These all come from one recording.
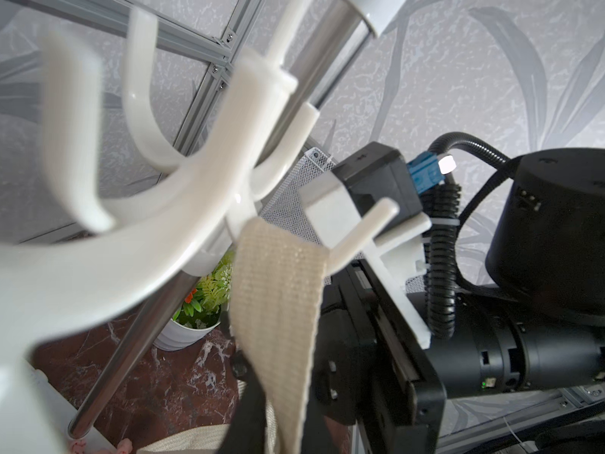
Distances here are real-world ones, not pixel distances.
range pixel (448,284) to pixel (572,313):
5.8cm.
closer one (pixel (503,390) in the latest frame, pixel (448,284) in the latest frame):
Pixel (448,284) in the latest frame.
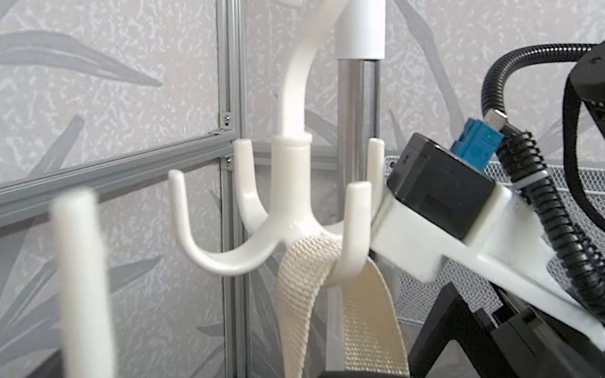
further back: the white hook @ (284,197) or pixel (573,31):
Pixel (573,31).
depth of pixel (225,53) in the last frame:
73.7cm.
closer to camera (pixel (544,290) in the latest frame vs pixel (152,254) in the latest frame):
Pixel (544,290) in the latest frame.
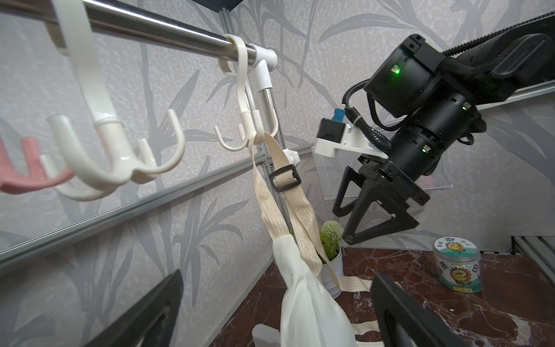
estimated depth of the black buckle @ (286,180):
24.8cm.
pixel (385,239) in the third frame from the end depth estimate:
11.7cm.
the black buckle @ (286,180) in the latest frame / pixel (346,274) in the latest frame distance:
49.3cm.
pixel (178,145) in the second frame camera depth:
64.4cm.
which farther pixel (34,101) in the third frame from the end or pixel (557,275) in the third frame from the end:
Pixel (34,101) in the third frame from the end.
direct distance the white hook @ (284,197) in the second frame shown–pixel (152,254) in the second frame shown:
54.4cm.
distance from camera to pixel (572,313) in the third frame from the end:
13.1cm.
